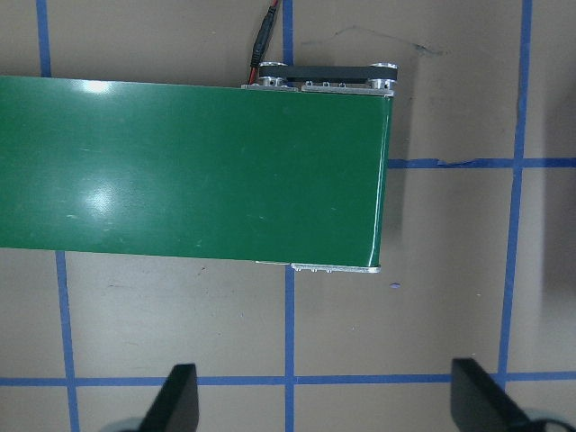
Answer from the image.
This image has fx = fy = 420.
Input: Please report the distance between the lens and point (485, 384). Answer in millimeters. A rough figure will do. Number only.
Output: 124
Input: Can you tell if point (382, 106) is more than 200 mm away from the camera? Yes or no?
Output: yes
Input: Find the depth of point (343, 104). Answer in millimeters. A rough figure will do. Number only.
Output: 350
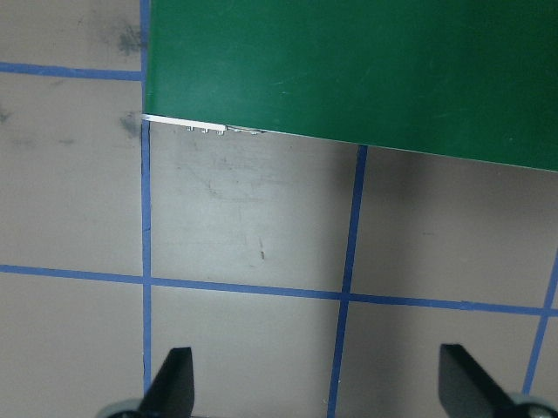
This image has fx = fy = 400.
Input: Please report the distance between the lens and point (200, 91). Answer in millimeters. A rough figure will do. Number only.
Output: 367
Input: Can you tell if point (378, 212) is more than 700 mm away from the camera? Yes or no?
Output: no
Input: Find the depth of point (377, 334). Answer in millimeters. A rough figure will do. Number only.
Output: 497
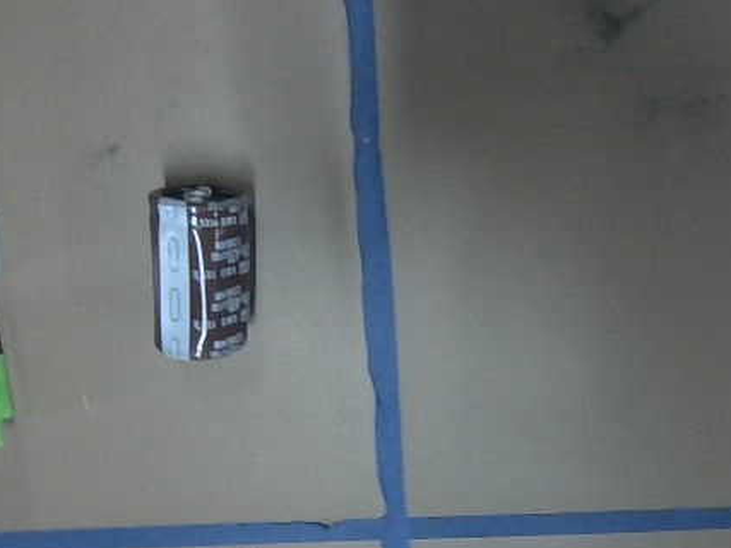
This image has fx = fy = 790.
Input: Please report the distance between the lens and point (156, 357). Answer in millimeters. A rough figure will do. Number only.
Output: 291
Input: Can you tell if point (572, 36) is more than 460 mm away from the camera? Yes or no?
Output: no
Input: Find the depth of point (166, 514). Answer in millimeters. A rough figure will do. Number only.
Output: 310
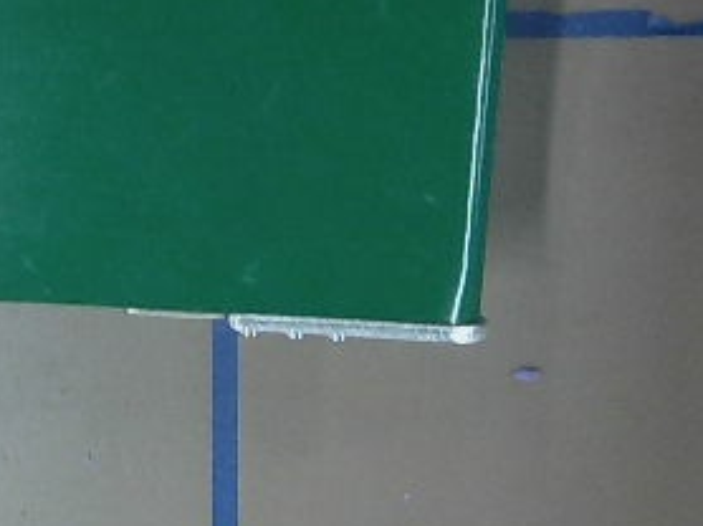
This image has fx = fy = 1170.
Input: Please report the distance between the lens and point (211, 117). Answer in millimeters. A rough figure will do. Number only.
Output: 350
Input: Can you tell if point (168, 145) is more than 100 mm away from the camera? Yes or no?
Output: yes
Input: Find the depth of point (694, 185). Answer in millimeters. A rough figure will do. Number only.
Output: 442
